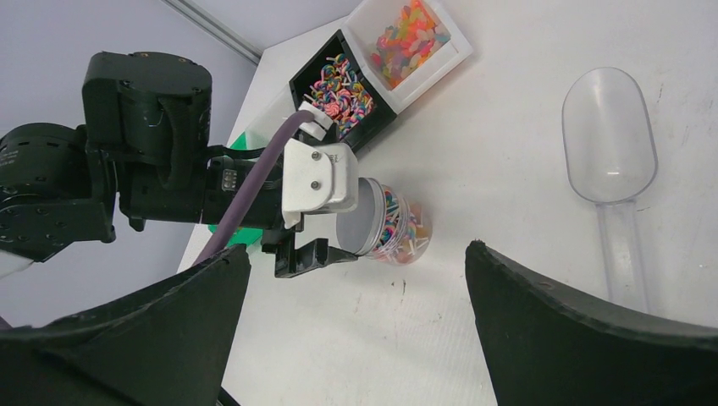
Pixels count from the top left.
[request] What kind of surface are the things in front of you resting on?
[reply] A white tabletop
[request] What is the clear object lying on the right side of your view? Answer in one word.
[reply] Scoop
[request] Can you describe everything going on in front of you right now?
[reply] A black robot arm with a white part on its gripper is at a jar that holds colourful candy and has a greyish lid. Behind the jar are a black bin and a white bin, each filled with colourful candies, and a clear scoop lies off to the right. My own dark gripper fingers show at the bottom of the view.
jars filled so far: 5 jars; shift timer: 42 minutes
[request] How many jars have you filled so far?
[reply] 5 jars
[request] The scoop at (x=610, y=152): left or right of the hand?
[reply] right
